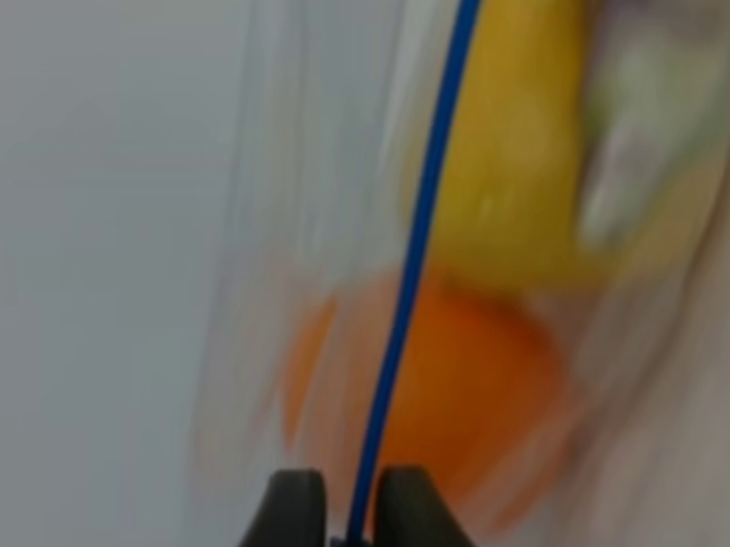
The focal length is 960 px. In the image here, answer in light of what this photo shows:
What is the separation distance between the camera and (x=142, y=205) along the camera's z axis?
0.313 meters

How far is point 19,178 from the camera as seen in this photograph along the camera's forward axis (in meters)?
0.304

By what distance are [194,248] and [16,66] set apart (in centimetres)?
7.9

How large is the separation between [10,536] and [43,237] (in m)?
0.113

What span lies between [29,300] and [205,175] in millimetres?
72

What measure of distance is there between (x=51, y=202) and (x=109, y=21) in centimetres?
6.1

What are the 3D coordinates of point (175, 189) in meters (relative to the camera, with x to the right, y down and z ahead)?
(-0.062, -0.028, 0.314)

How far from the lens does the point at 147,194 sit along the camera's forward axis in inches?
12.31

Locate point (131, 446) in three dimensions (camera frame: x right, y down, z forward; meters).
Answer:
(-0.083, 0.062, 0.337)

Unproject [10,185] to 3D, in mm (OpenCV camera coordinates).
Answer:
(-114, -28, 304)

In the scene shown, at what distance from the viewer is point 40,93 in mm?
300

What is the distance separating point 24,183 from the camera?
0.305 m

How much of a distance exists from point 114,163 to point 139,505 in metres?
0.125

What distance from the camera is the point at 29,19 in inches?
11.66

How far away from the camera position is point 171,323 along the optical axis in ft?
1.071

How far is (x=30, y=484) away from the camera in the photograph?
335 millimetres

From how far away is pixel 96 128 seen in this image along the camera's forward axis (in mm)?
305
